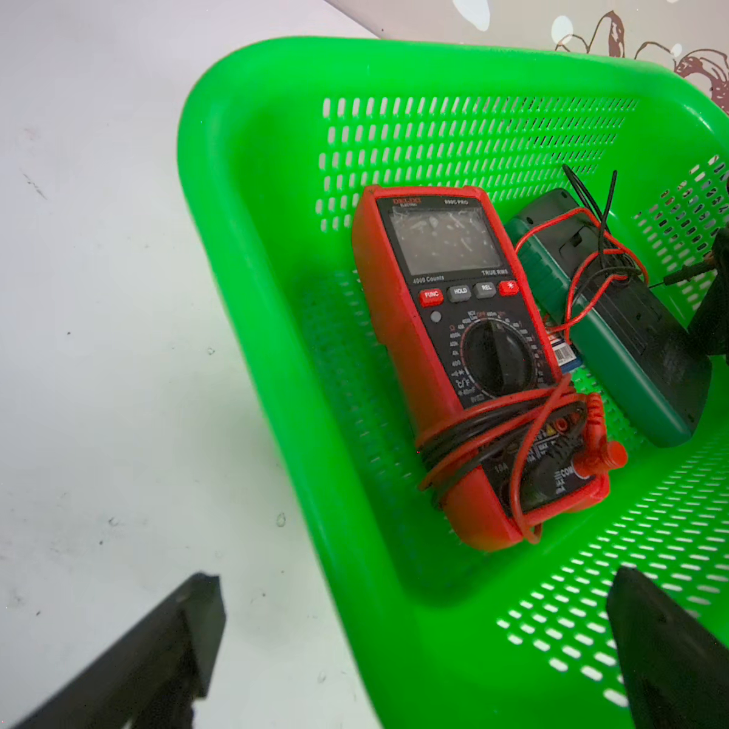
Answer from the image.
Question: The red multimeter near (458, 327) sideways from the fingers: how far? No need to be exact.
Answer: 0.02 m right

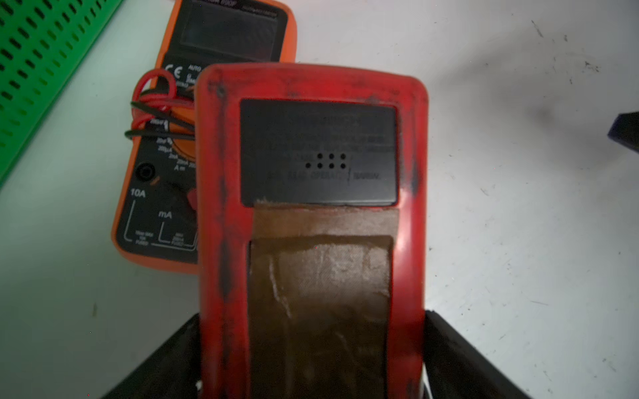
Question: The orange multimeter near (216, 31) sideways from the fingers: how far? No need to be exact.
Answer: 0.06 m left

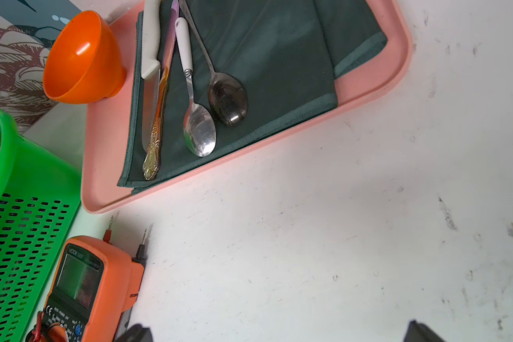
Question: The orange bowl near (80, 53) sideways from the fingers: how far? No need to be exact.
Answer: 0.26 m left

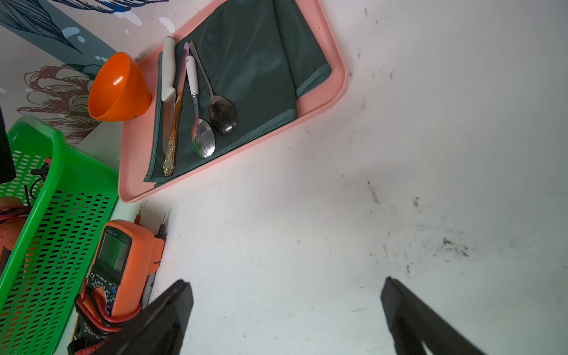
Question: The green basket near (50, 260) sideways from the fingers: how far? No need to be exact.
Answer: 0.33 m left

